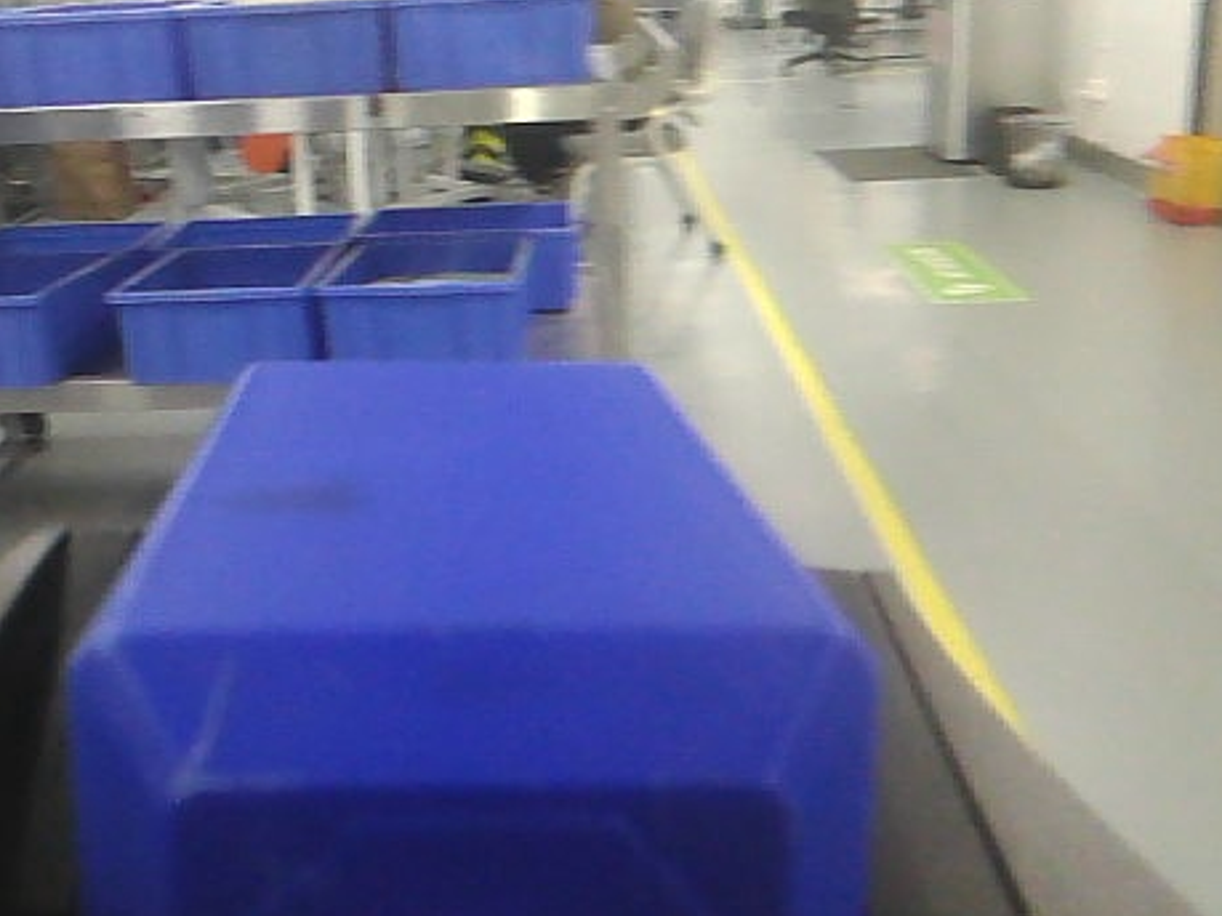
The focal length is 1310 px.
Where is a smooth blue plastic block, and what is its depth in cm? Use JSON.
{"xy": [464, 685], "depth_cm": 6.9}
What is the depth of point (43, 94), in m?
2.234
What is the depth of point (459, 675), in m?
0.070
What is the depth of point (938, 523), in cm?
248.9
